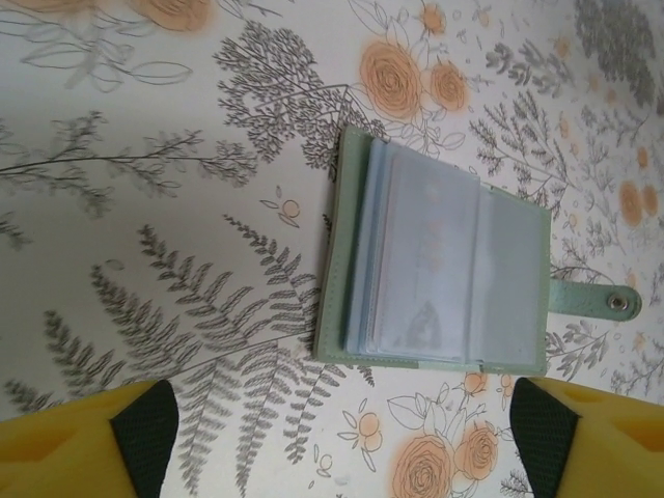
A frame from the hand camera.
pixel 309,282 observed depth ... 169 millimeters
far object pixel 344,53 vs pixel 181,34 ... pixel 344,53
pixel 496,381 farther than pixel 234,466 by ... 80 millimeters
pixel 250,328 z distance from camera ... 153 millimeters
